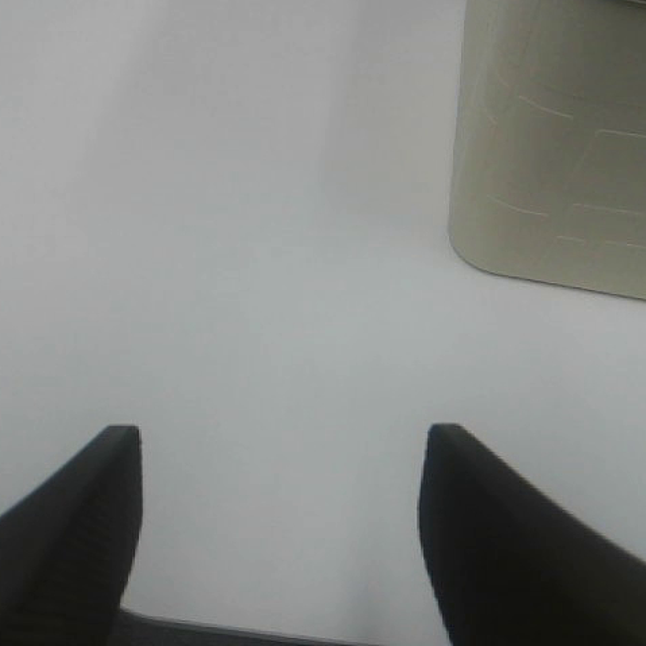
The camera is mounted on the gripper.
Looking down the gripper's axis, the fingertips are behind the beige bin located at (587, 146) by 21 centimetres.
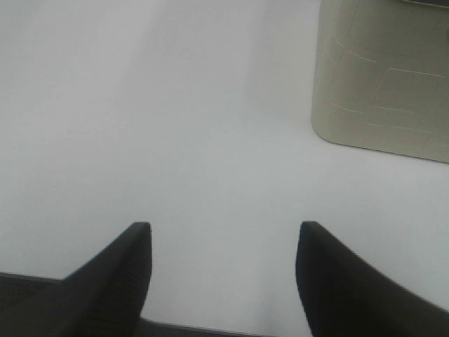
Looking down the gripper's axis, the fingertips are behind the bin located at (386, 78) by 21 centimetres.
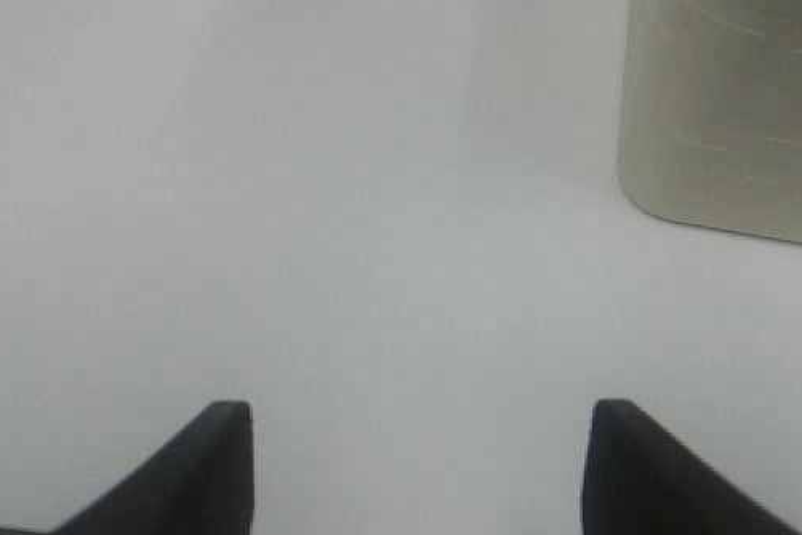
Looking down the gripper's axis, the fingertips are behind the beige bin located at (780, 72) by 21 centimetres.
